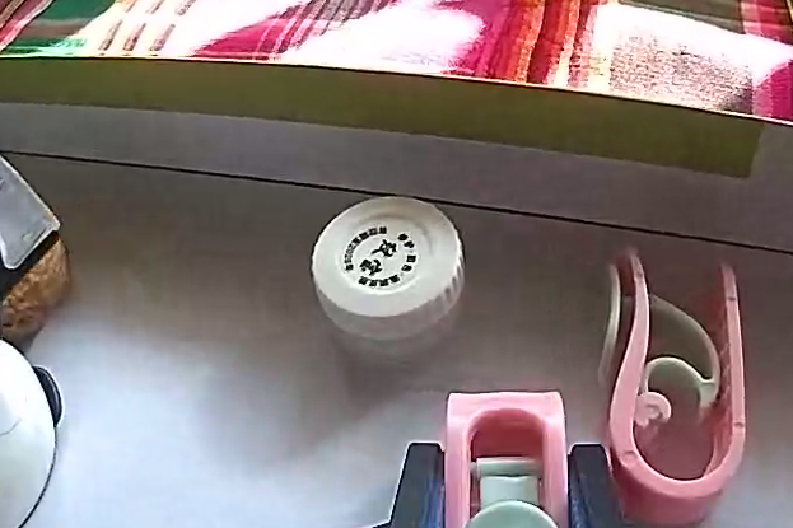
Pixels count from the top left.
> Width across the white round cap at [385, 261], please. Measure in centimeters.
~2.6 cm
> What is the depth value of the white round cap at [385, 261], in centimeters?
~13.5 cm
